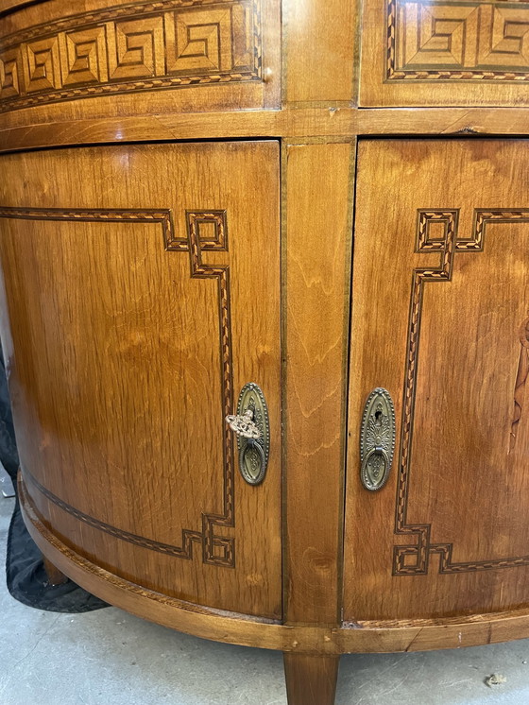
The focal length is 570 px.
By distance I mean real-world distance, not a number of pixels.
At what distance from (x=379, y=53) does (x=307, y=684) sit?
696mm

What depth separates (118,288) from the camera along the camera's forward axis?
661 millimetres

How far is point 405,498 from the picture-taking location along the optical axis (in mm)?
636

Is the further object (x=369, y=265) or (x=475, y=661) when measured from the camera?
(x=475, y=661)

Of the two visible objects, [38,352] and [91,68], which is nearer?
[91,68]

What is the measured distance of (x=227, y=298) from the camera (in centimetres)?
61

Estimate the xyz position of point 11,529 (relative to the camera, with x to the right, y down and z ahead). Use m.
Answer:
(-0.51, 0.36, 1.16)

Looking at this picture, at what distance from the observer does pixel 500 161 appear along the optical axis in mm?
555

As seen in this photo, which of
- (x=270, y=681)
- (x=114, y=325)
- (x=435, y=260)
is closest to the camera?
(x=435, y=260)

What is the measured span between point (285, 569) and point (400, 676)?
326 millimetres

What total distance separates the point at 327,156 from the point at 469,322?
0.74ft

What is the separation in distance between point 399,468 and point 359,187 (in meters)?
0.30

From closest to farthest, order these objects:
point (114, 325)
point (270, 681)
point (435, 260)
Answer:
point (435, 260)
point (114, 325)
point (270, 681)

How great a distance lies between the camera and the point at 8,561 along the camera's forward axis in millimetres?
1064

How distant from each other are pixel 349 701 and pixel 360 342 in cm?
53

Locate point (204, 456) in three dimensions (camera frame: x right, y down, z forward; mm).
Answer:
(-70, 122, 667)

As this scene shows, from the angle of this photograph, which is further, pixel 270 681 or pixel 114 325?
pixel 270 681

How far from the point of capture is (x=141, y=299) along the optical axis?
0.65 m

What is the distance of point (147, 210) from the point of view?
2.02ft

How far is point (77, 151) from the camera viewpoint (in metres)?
0.64

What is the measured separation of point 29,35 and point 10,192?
0.62ft

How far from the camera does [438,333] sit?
59 cm

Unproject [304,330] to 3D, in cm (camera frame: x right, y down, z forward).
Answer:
(4, -2, 59)
